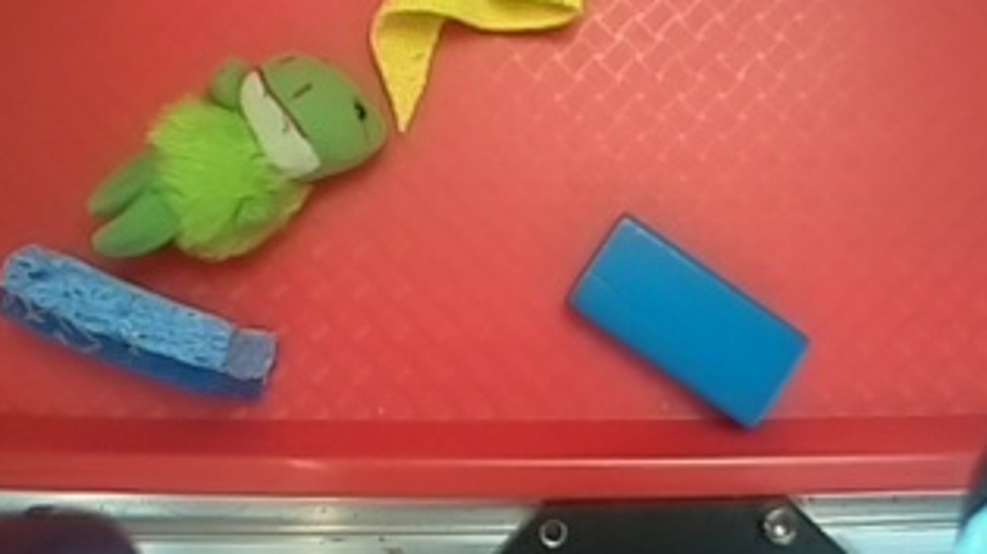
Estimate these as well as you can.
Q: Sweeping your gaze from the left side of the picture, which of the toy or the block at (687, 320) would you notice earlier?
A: The toy.
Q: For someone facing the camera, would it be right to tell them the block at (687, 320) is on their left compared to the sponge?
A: Yes.
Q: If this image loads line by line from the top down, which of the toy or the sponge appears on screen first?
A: The toy.
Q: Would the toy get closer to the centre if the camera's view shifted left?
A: Yes.
